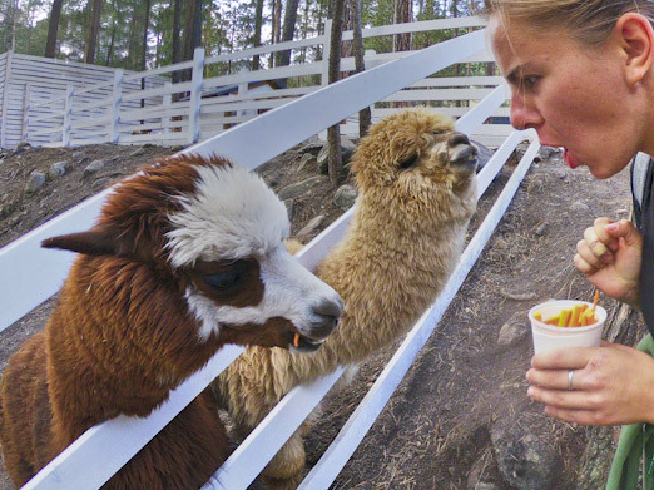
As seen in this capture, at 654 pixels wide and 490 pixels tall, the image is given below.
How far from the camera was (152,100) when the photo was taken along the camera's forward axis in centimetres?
431

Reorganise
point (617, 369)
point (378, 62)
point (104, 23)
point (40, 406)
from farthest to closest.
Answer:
point (378, 62) → point (104, 23) → point (40, 406) → point (617, 369)

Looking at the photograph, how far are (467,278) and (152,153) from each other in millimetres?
2003

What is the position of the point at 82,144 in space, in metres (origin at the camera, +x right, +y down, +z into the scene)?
(-0.97, -0.41, 2.30)

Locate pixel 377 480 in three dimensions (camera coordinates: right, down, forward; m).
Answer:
(0.22, 1.00, 2.37)

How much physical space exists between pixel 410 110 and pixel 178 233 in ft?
3.99

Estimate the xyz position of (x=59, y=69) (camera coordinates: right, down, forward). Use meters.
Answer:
(-1.13, -0.75, 2.45)

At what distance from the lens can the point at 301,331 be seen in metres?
1.12

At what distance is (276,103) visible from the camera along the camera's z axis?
19.3ft

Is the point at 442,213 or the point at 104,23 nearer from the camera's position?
the point at 442,213

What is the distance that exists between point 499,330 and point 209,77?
111 inches

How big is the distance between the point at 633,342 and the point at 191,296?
1.63m

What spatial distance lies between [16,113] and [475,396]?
7.50 ft

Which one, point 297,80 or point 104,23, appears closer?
point 104,23

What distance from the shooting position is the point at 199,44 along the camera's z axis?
3.48 metres

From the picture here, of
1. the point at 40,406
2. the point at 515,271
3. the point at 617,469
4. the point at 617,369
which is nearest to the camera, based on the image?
the point at 617,369

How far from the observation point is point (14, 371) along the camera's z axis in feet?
6.11

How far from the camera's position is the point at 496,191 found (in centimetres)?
447

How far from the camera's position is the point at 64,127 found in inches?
89.7

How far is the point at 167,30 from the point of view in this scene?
3.21m

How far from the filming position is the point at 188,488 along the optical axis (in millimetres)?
1556

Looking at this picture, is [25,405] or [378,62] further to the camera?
[378,62]

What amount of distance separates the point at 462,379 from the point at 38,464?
73.6 inches
